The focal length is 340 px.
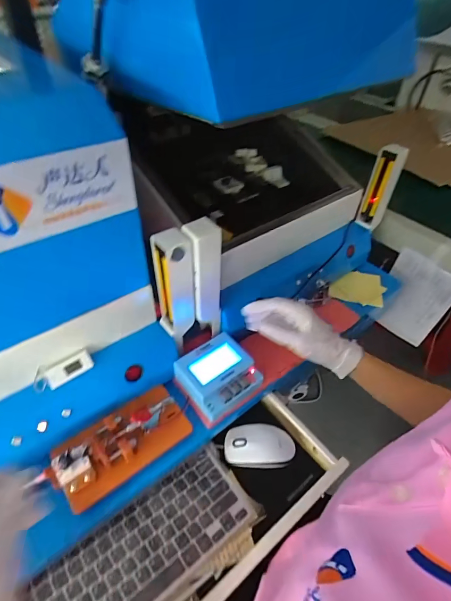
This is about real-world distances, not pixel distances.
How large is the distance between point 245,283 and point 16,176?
0.367 m

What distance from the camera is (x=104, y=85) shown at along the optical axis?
46.9 centimetres

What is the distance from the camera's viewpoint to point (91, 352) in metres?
0.473

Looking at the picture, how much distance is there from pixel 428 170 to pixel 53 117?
3.521ft

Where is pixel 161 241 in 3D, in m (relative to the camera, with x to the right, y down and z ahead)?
(-0.077, -0.072, 0.415)

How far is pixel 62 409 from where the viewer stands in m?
0.437

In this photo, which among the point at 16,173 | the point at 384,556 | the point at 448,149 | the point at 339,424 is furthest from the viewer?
the point at 448,149

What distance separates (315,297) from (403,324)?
0.980 ft

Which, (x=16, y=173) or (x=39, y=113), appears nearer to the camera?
(x=16, y=173)

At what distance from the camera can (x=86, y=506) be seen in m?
0.412

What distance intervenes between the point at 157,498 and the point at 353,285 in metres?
0.523

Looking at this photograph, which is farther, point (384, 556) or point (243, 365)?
point (243, 365)

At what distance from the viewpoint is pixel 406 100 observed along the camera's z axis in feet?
4.175

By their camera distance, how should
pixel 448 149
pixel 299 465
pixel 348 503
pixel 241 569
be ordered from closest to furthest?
pixel 348 503, pixel 241 569, pixel 299 465, pixel 448 149

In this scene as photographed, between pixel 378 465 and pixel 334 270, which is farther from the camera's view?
pixel 334 270

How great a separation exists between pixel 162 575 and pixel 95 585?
0.079 m

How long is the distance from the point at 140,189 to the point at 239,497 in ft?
1.565

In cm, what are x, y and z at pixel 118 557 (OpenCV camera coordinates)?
(-13.5, 32.3, 43.1)

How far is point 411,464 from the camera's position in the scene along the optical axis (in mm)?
254

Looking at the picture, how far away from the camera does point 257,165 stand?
0.754m

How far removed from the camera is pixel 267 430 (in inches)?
20.82

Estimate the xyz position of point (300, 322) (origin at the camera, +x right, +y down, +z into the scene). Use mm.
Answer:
(100, 29, 460)

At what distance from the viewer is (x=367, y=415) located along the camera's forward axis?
0.836 meters
